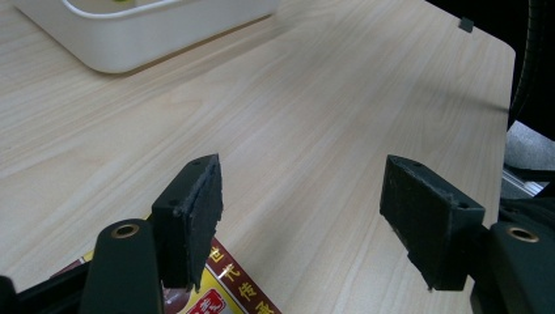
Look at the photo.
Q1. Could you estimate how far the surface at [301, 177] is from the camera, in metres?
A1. Approx. 0.198 metres

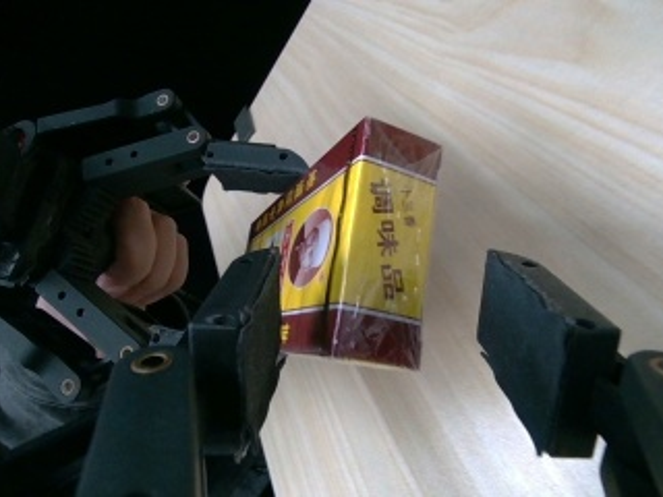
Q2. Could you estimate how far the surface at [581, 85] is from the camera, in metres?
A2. Approx. 0.162 metres

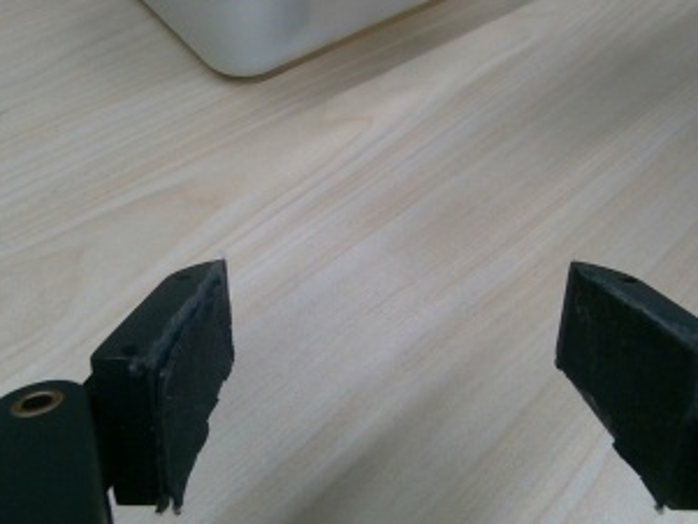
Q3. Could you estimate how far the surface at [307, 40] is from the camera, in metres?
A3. Approx. 0.238 metres

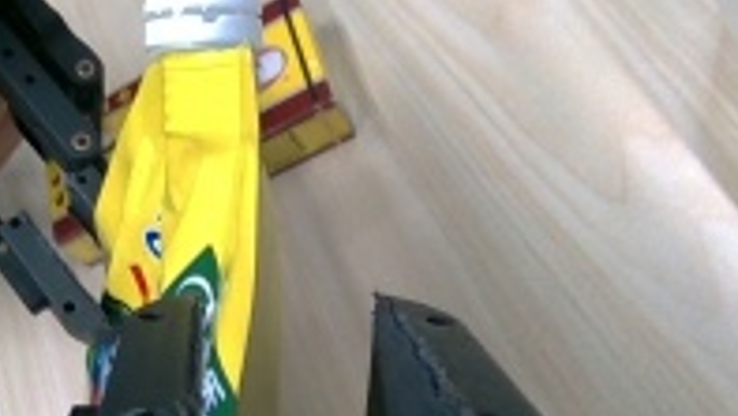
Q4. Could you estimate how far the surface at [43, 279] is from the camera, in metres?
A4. Approx. 0.201 metres

